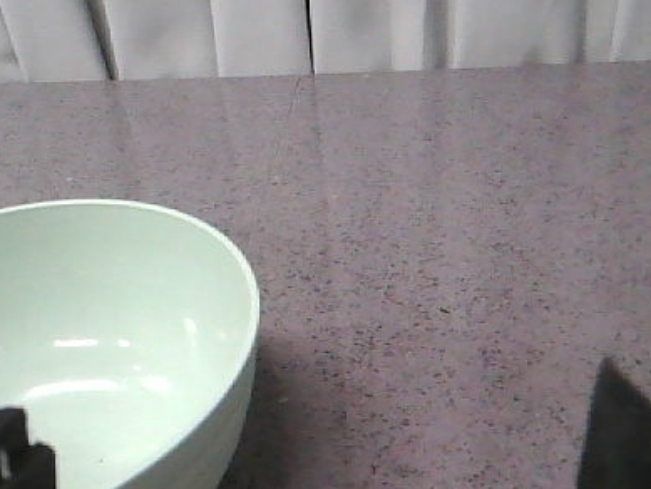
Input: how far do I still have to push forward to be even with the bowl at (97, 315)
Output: 0.272 m.
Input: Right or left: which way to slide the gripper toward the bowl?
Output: Left.
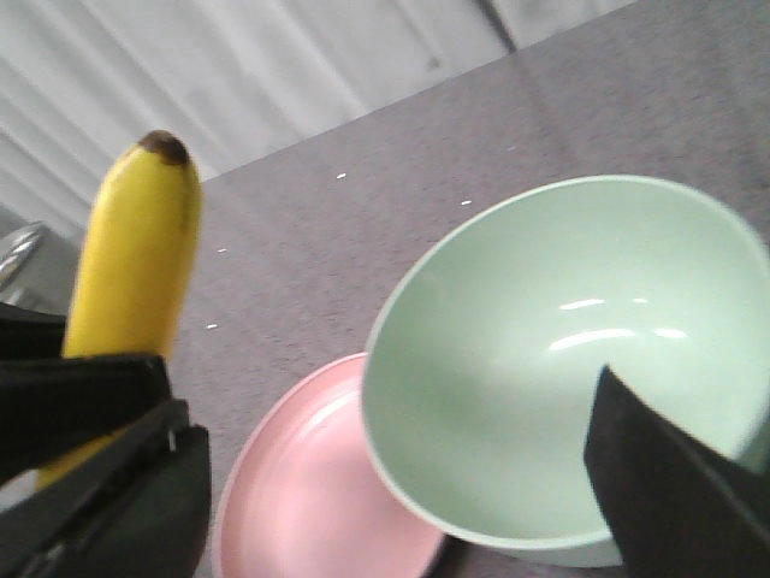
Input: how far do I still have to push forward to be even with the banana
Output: 0.072 m.
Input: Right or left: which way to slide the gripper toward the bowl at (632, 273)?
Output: Right.
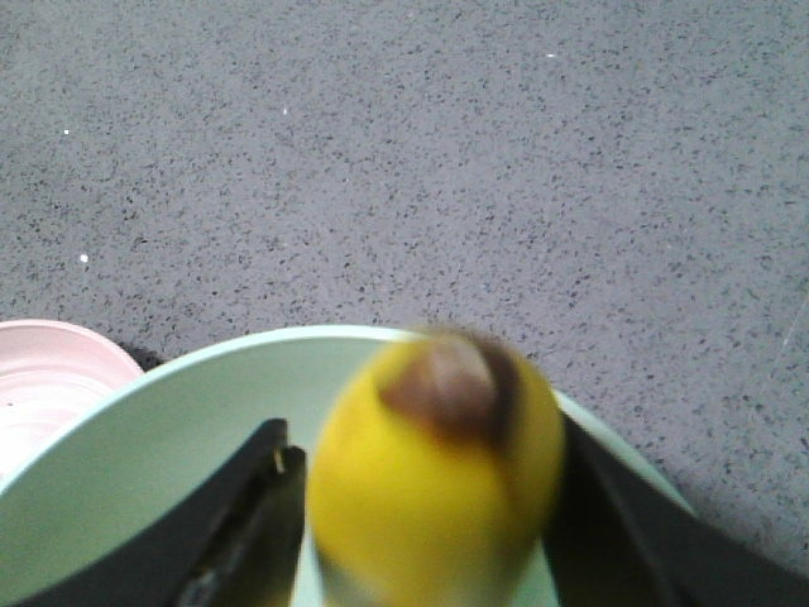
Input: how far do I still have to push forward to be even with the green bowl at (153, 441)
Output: 0.054 m.
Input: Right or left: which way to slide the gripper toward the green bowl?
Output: Left.
